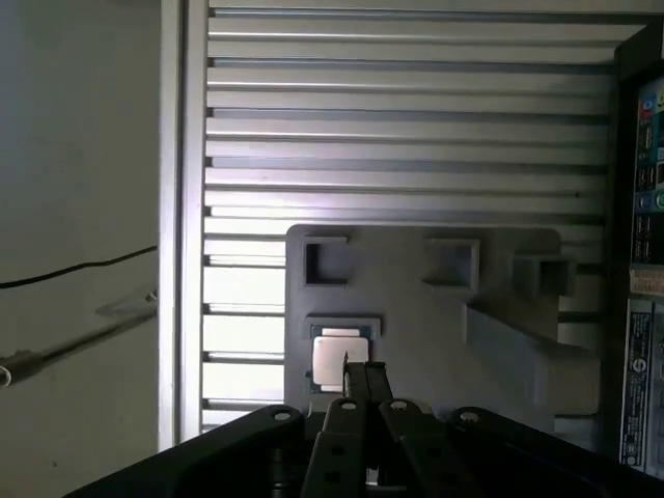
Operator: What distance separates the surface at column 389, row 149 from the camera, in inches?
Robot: 12.9
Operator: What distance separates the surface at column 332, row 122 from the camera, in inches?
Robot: 12.9
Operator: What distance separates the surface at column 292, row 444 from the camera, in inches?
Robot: 4.1
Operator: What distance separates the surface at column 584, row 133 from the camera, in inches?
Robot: 12.7
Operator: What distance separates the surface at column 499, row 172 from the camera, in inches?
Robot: 12.9
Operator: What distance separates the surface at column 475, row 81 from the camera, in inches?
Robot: 12.7
